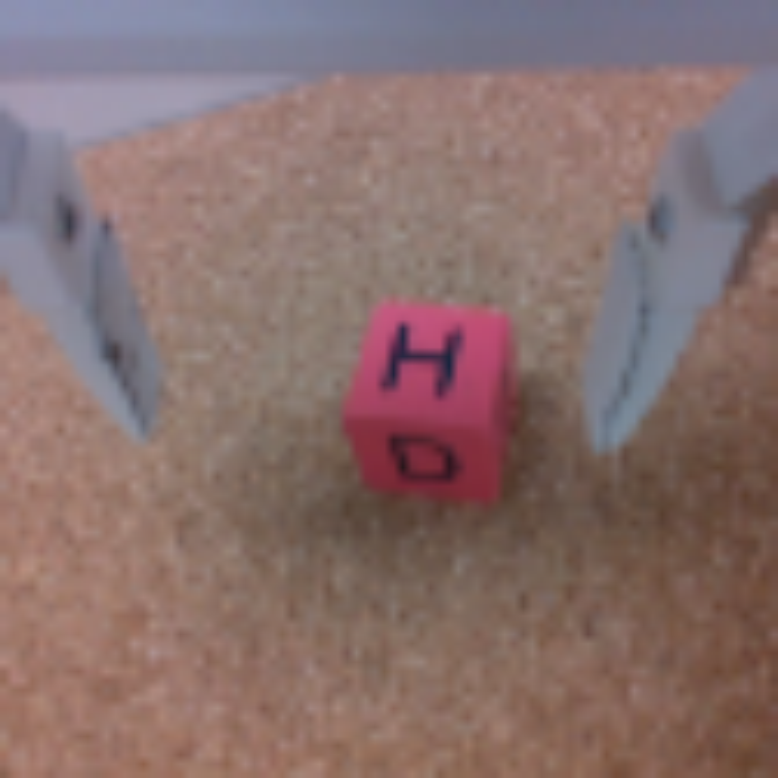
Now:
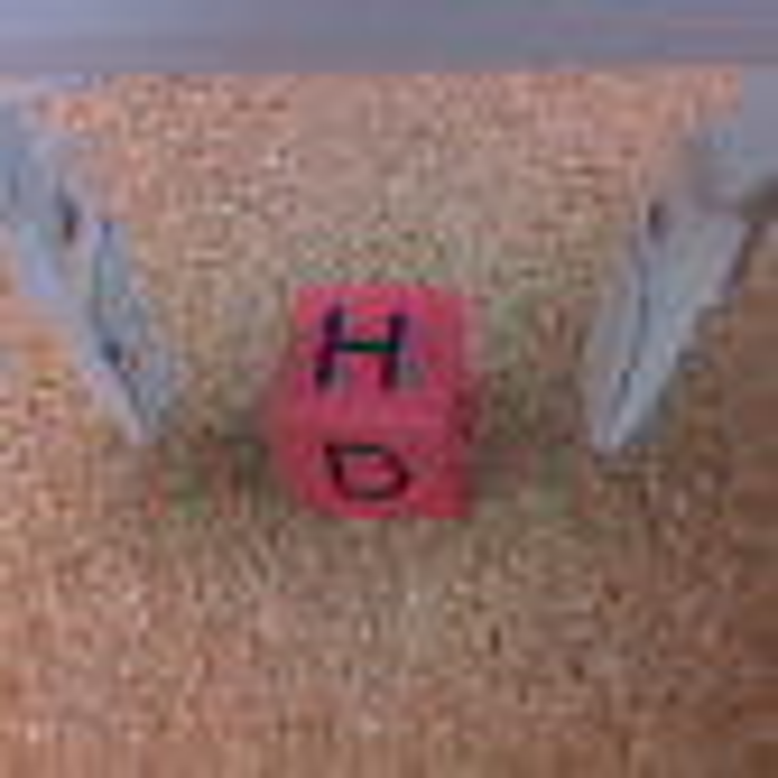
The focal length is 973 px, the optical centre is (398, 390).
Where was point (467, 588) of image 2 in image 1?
[504, 558]
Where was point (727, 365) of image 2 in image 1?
[745, 380]
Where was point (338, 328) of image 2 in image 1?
[406, 340]
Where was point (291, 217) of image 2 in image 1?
[378, 235]
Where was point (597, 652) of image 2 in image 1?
[606, 616]
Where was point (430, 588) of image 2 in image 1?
[473, 557]
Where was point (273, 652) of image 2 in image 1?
[343, 600]
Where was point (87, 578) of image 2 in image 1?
[201, 533]
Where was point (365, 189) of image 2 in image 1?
[443, 212]
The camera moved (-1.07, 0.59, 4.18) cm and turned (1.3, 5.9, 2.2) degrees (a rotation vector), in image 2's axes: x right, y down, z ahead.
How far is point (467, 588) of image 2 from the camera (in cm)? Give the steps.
In image 1: (504, 558)
Lens distortion: small
Without the rotation = (504, 558) rotated by (-1.3, -5.9, -2.2) degrees = (410, 577)
Disparity in x = 410 - 467 = -57 px
Pixels from centre = 410 - 398 = 12 px
Depth = (focal length × move right - pixels from centre × move ahead) / disparity = (973 × (-1.07) - 12 × 4.18) / (-57) = (-1041.11 - 50.16) / (-57) = -1091.27 / (-57) = 19.1 cm
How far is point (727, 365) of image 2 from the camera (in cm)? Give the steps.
In image 1: (745, 380)
Lens distortion: small
Without the rotation = (745, 380) rotated by (-1.3, -5.9, -2.2) degrees = (635, 391)
Disparity in x = 635 - 727 = -92 px
Pixels from centre = 635 - 398 = 237 px
Depth = (focal length × move right - pixels from centre × move ahead) / disparity = (973 × (-1.07) - 237 × 4.18) / (-92) = (-1041.11 - 990.66) / (-92) = -2031.77 / (-92) = 22.1 cm
